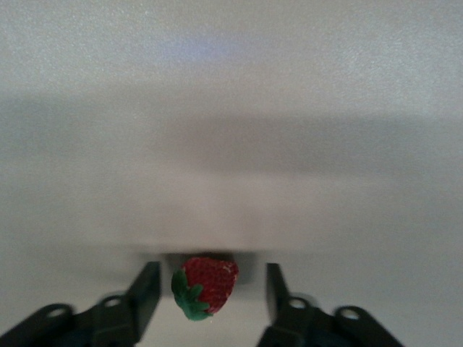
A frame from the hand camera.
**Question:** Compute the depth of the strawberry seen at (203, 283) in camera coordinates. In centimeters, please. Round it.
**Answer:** Maybe 14 centimeters.

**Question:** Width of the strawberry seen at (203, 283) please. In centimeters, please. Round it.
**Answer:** roughly 3 centimeters

